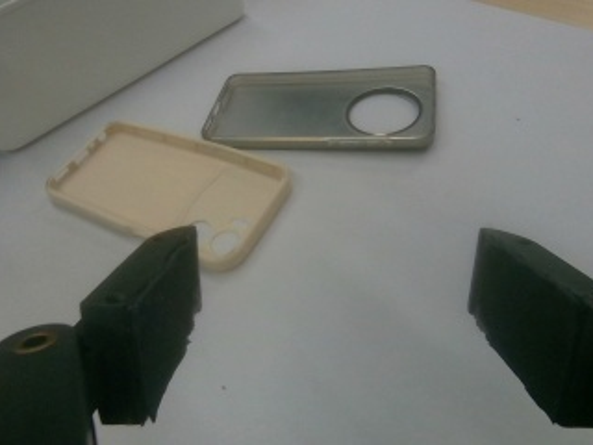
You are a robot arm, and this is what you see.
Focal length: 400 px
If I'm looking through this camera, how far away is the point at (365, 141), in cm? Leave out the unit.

26.6

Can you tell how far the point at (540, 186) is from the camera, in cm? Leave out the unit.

22.1

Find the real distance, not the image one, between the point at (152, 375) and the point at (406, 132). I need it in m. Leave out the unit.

0.235

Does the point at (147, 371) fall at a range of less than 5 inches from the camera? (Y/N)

Y

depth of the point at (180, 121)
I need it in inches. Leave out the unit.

12.5

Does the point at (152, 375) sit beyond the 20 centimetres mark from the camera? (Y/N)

N

